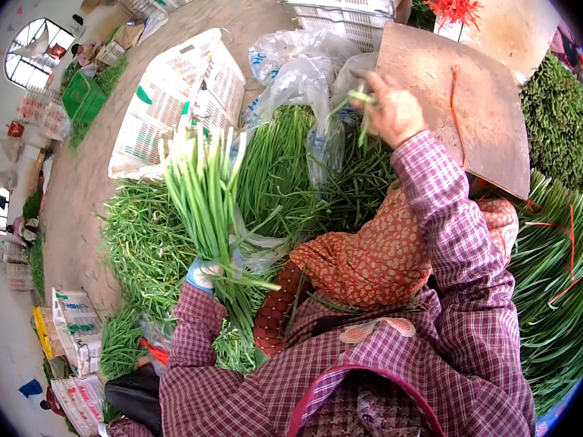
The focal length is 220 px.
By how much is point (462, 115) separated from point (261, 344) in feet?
2.123

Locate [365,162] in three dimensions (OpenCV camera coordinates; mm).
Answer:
(239, -176, 674)

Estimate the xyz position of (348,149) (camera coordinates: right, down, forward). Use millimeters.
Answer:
(205, -245, 754)

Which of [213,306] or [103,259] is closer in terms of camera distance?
[213,306]

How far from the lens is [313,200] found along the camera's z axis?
62.0cm

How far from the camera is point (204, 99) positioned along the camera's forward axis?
661mm

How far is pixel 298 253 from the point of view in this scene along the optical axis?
20.10 inches

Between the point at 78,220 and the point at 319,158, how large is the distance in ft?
5.222

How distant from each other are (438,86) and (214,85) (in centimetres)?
75.0

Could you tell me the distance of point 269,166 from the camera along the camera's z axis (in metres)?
0.728

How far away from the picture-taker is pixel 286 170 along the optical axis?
0.721 m

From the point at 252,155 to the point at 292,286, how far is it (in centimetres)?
47.8

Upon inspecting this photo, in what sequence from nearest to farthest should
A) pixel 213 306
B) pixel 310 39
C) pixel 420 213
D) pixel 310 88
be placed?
1. pixel 420 213
2. pixel 213 306
3. pixel 310 88
4. pixel 310 39

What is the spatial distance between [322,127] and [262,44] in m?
0.543

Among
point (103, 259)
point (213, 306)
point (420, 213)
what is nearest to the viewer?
point (420, 213)

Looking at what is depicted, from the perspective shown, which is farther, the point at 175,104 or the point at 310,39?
the point at 175,104

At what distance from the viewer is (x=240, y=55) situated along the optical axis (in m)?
1.021

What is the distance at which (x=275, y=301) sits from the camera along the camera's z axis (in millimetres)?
465

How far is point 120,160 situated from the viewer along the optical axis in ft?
2.247

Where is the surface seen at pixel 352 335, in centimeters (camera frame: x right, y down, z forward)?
(8.2, 15.6, 26.2)

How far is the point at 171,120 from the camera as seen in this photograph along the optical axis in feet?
3.008

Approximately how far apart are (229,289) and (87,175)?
5.202 ft

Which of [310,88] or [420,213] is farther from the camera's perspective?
[310,88]
